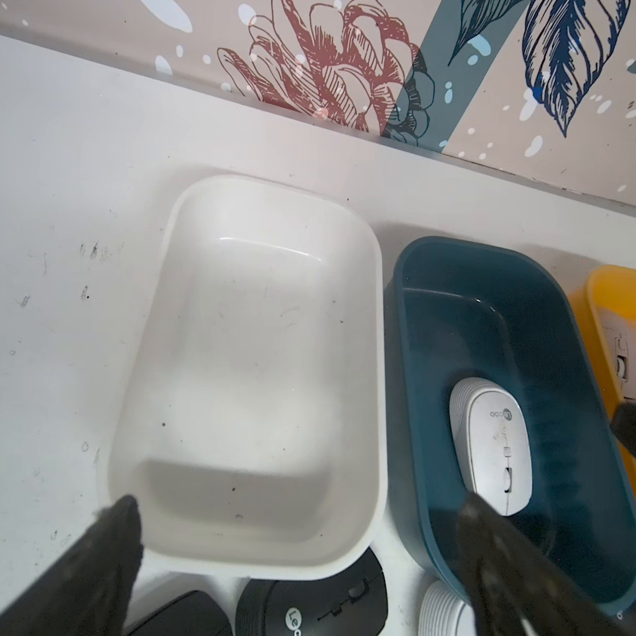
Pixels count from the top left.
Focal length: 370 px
[request] In the wrist cam, what up/down offset separates the end effector's pointing axis from the black mouse at column 340, row 605?
[reply] The black mouse at column 340, row 605 is 16 cm down.
[request] What is the lateral distance, with direction, from the gripper tips to the black mouse at column 340, row 605?
[reply] For the black mouse at column 340, row 605: 3 cm right.
[request] How far forward is the black mouse at column 340, row 605, measured from the fingertips along where the gripper points?
[reply] Roughly 6 cm.
